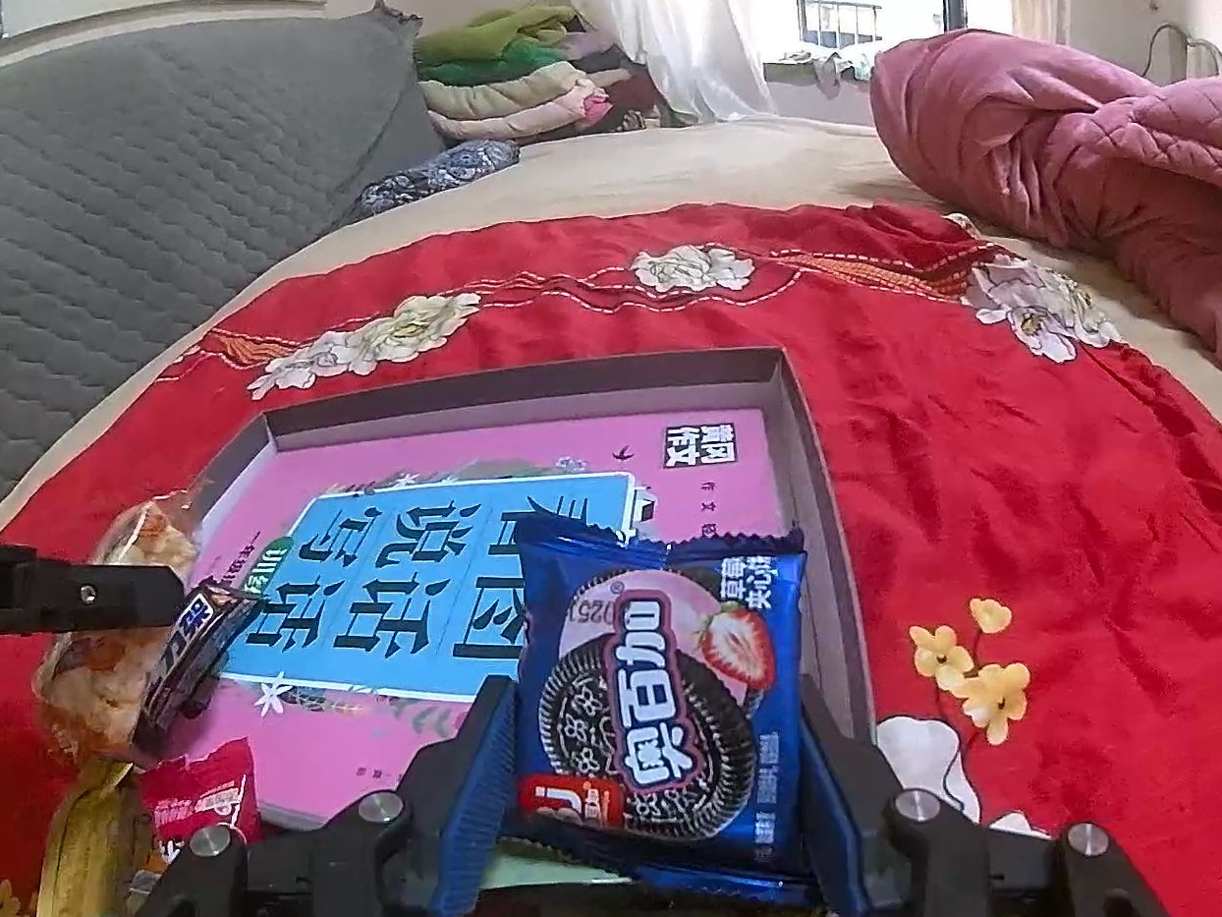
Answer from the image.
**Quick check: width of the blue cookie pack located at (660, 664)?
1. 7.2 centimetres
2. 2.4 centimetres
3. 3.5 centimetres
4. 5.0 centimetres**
4.

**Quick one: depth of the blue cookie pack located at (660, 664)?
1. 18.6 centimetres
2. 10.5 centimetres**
2.

